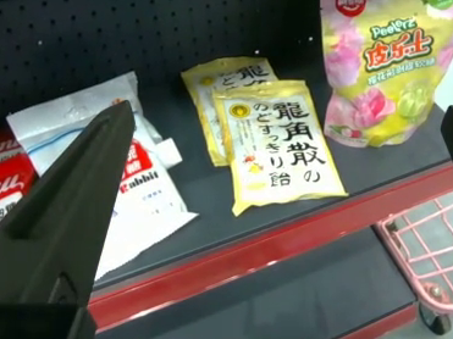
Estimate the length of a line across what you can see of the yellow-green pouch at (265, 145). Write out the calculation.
Real span ~ 12.1 cm
Opposite edges: (227, 153), (322, 135)
Span in pixels = sqrt((322 - 227)**2 + (153 - 135)**2) = 97 px
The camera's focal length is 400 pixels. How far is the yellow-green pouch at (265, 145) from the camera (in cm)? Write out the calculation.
Distance from the camera = focal length * real span / span in pixels = 400 * 12.1 / 97 = 49.9 cm
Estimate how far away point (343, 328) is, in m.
0.75
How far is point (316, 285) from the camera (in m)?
0.80
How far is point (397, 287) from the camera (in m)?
0.80
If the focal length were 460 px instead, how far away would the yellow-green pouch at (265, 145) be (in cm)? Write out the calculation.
Distance from the camera = focal length * real span / span in pixels = 460 * 12.1 / 97 = 57.4 cm
